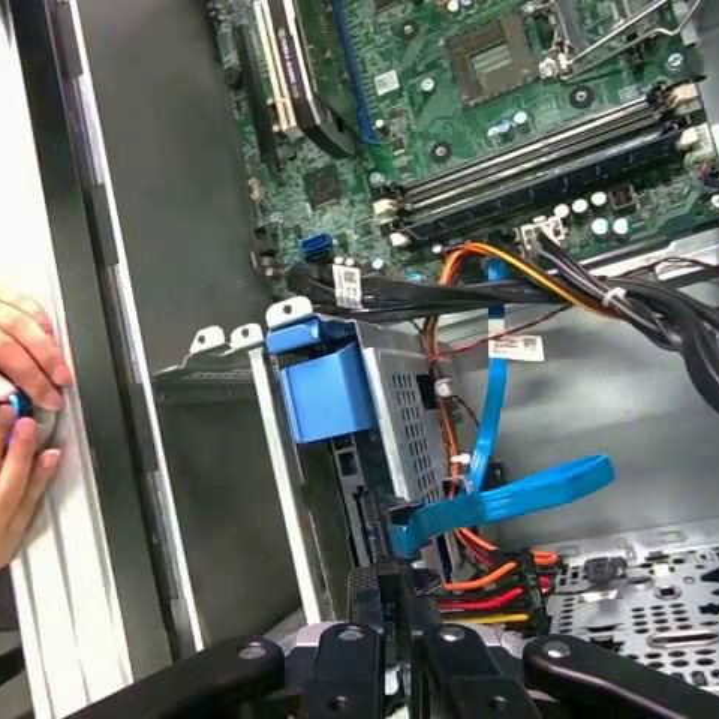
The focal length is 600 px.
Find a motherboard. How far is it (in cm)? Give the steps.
Pixel: (411, 128)
Edges: (242, 148), (697, 99)
Apparent size = √((697 - 242)² + (148 - 99)²) = 458 px
True size ≈ 25.0 cm
Depth = focal length · true size / apparent size = 600 · 25.0 / 458 = 32.8 cm
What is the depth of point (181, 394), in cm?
26.3
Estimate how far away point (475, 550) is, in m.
0.249
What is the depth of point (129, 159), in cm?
24.2
